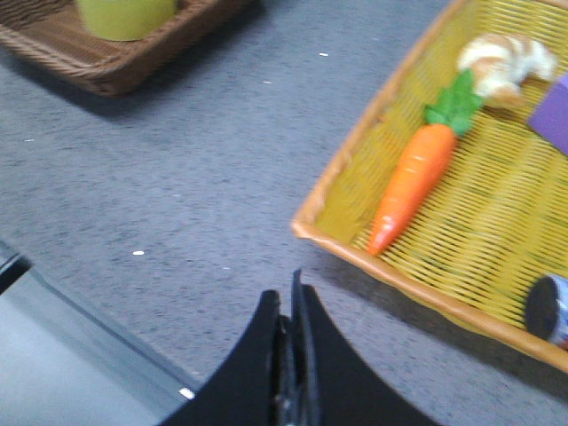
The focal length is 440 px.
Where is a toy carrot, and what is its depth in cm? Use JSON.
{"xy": [424, 160], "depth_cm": 36.7}
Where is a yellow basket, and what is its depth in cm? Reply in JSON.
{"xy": [488, 232], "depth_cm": 36.2}
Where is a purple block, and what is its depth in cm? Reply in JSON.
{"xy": [548, 119], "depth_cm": 40.8}
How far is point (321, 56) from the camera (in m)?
0.521
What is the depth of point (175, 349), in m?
0.309
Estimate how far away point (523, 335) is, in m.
0.252
